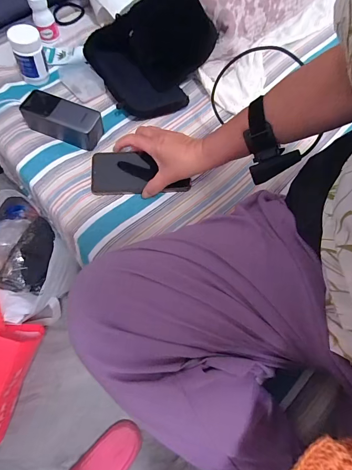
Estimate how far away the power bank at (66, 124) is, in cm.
51.0
